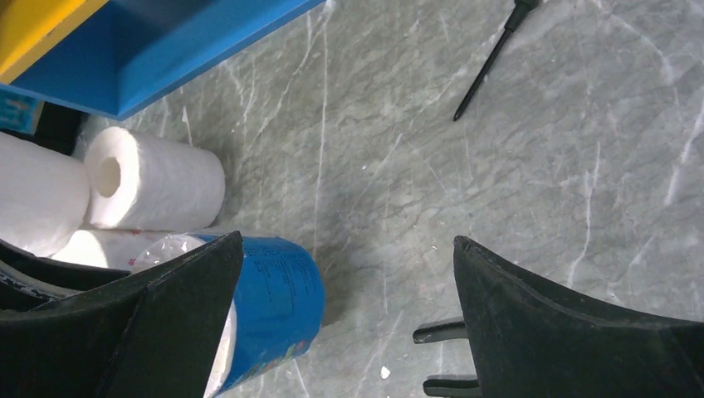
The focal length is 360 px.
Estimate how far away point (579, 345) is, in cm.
6.3
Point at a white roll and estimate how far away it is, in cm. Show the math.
Location: (157, 177)
Endpoints: (152, 230), (155, 137)
Apparent span = sqrt((155 - 152)^2 + (230 - 137)^2) = 93 px
Physical span: about 9.4 cm
Depth = focal length * physical span / apparent span = 360 * 9.4 / 93 = 36.4 cm
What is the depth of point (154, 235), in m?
0.374
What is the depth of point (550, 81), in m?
0.275
